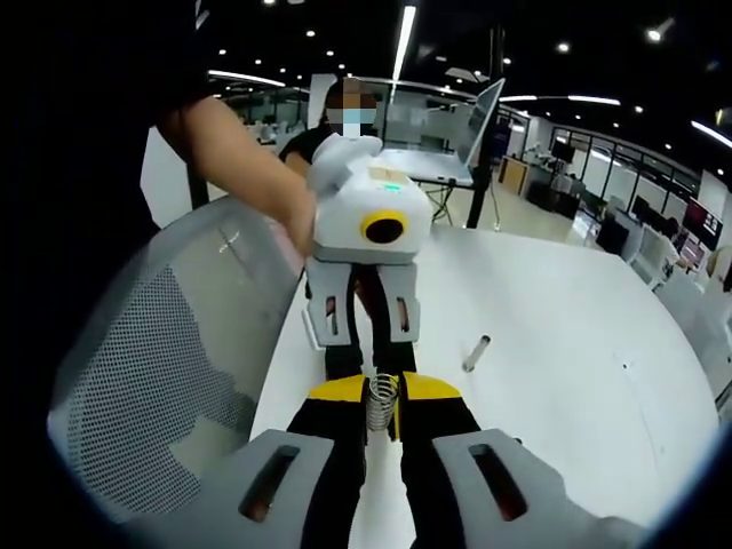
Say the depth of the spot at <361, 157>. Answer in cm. Approx. 13.8 cm
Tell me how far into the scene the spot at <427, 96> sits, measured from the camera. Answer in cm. Approx. 439.9 cm
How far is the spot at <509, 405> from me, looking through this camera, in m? Approx. 0.221 m
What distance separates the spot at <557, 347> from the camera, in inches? Approx. 11.6 in
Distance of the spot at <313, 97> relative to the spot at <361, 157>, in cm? Approx. 611.9 cm
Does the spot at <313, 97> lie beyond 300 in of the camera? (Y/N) N
